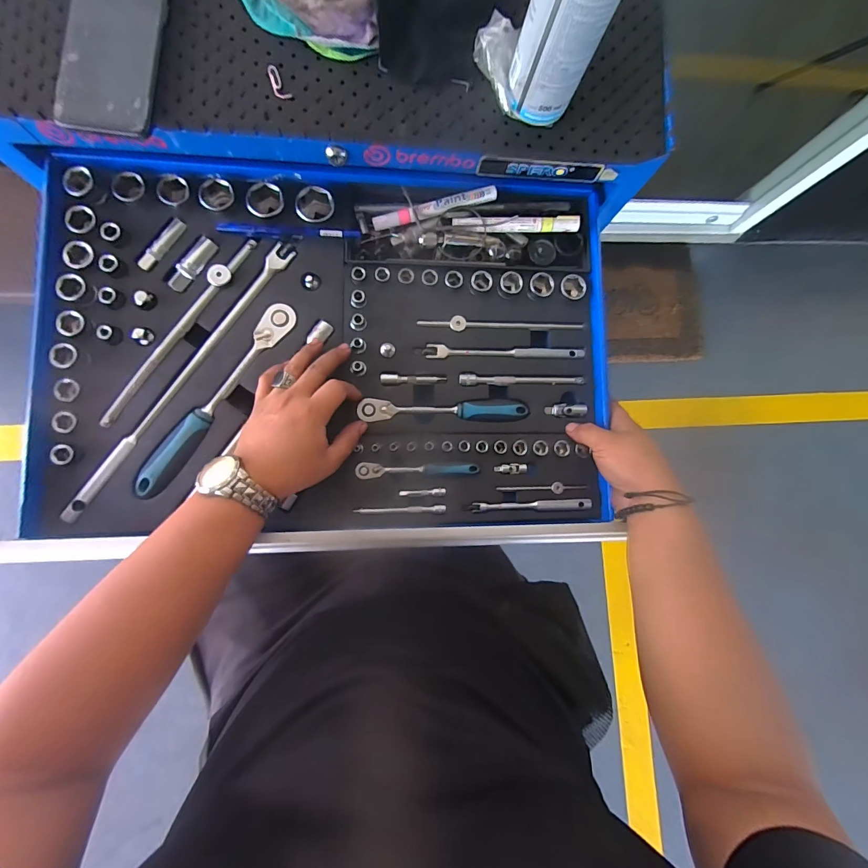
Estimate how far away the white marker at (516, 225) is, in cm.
44.2
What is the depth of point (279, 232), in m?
0.42
